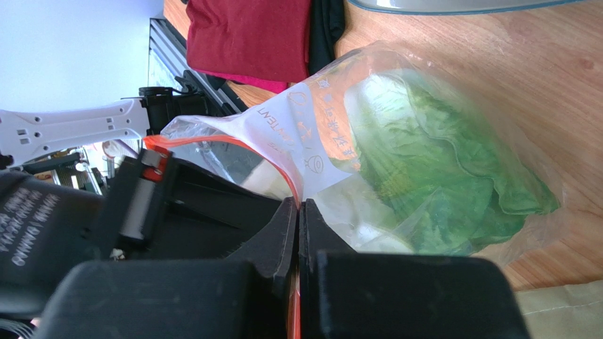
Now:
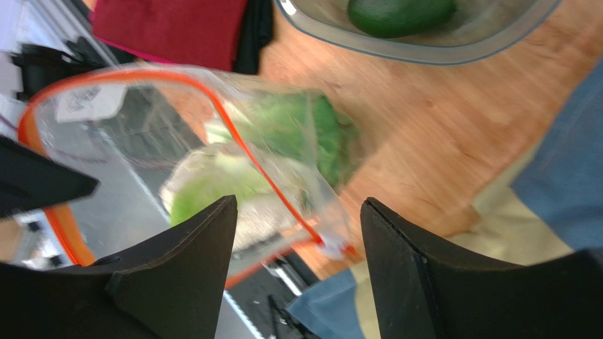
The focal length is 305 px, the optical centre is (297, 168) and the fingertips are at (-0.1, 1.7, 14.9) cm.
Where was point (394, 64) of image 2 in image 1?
[512, 17]
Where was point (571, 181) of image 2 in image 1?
out of view
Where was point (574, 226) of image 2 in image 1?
out of view
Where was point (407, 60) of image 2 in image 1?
[528, 4]
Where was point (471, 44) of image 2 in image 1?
out of view
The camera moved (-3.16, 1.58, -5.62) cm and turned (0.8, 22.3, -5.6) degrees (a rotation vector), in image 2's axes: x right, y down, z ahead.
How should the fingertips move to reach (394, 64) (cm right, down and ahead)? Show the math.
Match in image 1: (512, 17)
Lens distortion: small, but there's too little parallax to triangulate reliably
Depth ≈ 33.4 cm
Right of the camera = (x - centre x) · depth / focal length = (394 - 297) · 33.4 / 305 = 10.6 cm
Down from the camera = (y - centre y) · depth / focal length = (64 - 168) · 33.4 / 305 = -11.4 cm
Offset = (right, down, depth) - fingertips = (10.6, -11.4, 33.4) - (-0.1, 1.7, 14.9) = (10.7, -13.1, 18.5) cm
Between the fingers? no
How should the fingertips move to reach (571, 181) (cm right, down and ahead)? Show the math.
Match in image 1: out of view, so can't triangulate
Depth ≈ 20.8 cm
Right of the camera ≈ 18.9 cm
Down from the camera ≈ 0.9 cm
Offset = (right, down, depth) - fingertips = (18.9, 0.9, 20.8) - (-0.1, 1.7, 14.9) = (19.0, -0.8, 5.9) cm
Between the fingers? no
